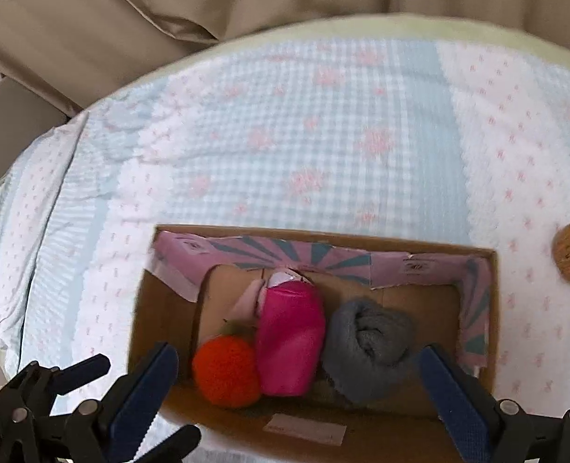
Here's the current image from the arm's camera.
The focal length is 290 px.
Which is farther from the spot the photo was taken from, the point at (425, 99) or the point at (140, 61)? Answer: Of the point at (425, 99) and the point at (140, 61), the more distant from the viewpoint is the point at (140, 61).
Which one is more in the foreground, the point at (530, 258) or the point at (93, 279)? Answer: From the camera's viewpoint, the closer of the point at (530, 258) and the point at (93, 279) is the point at (530, 258).
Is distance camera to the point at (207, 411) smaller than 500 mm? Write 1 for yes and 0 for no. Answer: 1
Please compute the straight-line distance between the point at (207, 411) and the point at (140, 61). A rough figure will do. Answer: The estimated distance from the point at (140, 61) to the point at (207, 411) is 907 mm.
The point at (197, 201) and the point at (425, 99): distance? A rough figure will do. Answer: Taking depth into account, the point at (197, 201) and the point at (425, 99) are 358 mm apart.
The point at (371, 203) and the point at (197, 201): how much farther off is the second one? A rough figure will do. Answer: Subtracting the depth of the point at (371, 203) from that of the point at (197, 201) gives 93 mm.
